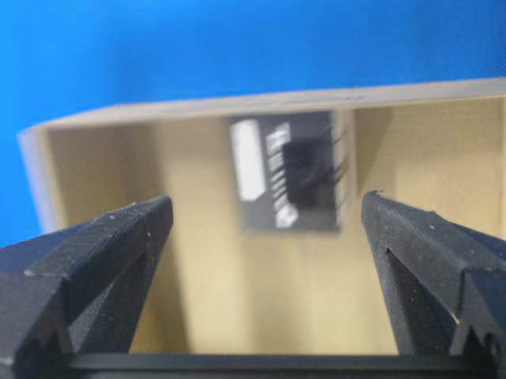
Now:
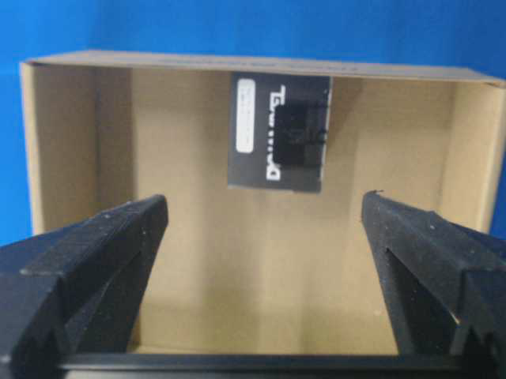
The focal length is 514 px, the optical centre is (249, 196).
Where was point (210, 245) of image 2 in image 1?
[253, 293]
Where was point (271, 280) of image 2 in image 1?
[320, 329]
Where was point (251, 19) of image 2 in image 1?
[267, 57]
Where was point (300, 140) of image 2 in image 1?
[311, 179]
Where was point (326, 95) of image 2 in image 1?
[332, 128]
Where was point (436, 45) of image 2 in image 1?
[472, 58]
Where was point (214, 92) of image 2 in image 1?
hidden
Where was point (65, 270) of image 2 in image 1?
on the gripper
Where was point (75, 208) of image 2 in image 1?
hidden
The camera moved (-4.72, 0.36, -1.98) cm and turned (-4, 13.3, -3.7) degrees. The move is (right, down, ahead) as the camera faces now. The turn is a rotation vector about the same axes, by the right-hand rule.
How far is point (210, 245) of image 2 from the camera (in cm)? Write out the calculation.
Same point in image 1: (253, 293)
Lens distortion: small
Corrected for the turn = (253, 293) rotated by (4, -13.3, 3.7) degrees = (127, 254)
Parallax in x = 127 - 210 = -83 px
Pixels from centre = 127 - 249 = -122 px
Depth = (focal length * move right - pixels from centre * move ahead) / parallax = (514 * (-4.72) - (-122) * (-1.98)) / (-83) = (-2426.08 - 241.56) / (-83) = -2667.64 / (-83) = 32.1 cm
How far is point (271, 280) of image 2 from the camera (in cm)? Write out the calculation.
Same point in image 1: (320, 329)
Lens distortion: small
Corrected for the turn = (320, 329) rotated by (4, -13.3, 3.7) degrees = (193, 291)
Parallax in x = 193 - 271 = -78 px
Pixels from centre = 193 - 249 = -56 px
Depth = (focal length * move right - pixels from centre * move ahead) / parallax = (514 * (-4.72) - (-56) * (-1.98)) / (-78) = (-2426.08 - 110.88) / (-78) = -2536.96 / (-78) = 32.5 cm
